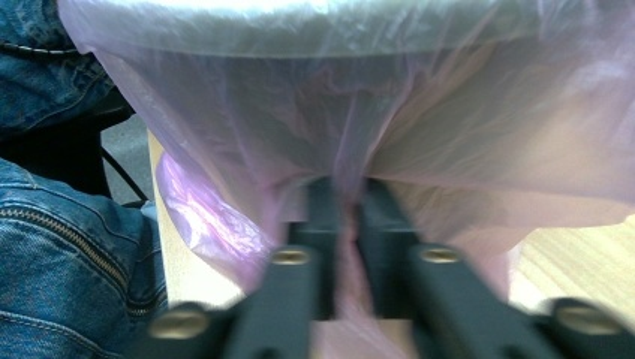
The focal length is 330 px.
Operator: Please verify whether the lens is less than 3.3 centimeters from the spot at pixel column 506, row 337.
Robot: no
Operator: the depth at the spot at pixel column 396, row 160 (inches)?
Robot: Roughly 4.0 inches from the viewpoint.
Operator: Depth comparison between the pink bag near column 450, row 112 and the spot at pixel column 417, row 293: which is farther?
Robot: That would be the pink bag near column 450, row 112.
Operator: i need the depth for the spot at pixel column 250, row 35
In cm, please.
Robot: Roughly 7.6 centimeters.
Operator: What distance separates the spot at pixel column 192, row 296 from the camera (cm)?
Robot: The camera is 23.7 centimeters from the spot at pixel column 192, row 296.
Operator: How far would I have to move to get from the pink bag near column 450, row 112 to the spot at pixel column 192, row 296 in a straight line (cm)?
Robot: 22.0 centimeters or so.
